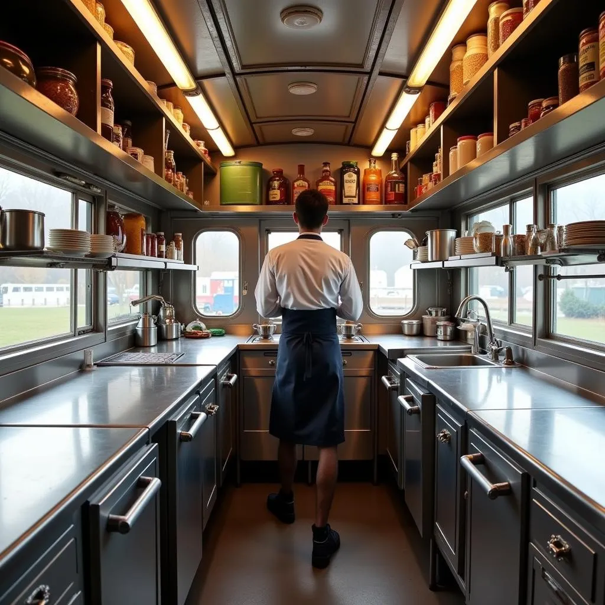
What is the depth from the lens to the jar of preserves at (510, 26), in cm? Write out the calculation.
Opposite edges: (522, 9), (499, 37)
Physical size across the view ≈ 14.8 cm
Size in pixels = sqrt((522 - 499)^2 + (37 - 9)^2) = 36 px
Focal length ≈ 490 px
Distance = focal length * physical size / size in pixels = 490 * 14.8 / 36 = 201.4 cm
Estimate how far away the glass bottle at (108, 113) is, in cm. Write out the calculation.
Opposite edges: (107, 78), (107, 139)
Physical size across the view ≈ 26.3 cm
Size in pixels = 139 - 78 = 61 px
Distance = focal length * physical size / size in pixels = 490 * 26.3 / 61 = 211.3 cm
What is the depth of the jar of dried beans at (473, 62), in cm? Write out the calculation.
Opposite edges: (471, 35), (471, 80)
Physical size across the view ≈ 21.1 cm
Size in pixels = 80 - 35 = 45 px
Distance = focal length * physical size / size in pixels = 490 * 21.1 / 45 = 229.8 cm
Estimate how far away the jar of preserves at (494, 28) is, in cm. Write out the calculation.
Opposite edges: (503, 0), (488, 56)
Physical size across the view ≈ 25.1 cm
Size in pixels = sqrt((503 - 488)^2 + (56 - 0)^2) = 58 px
Distance = focal length * physical size / size in pixels = 490 * 25.1 / 58 = 212.1 cm
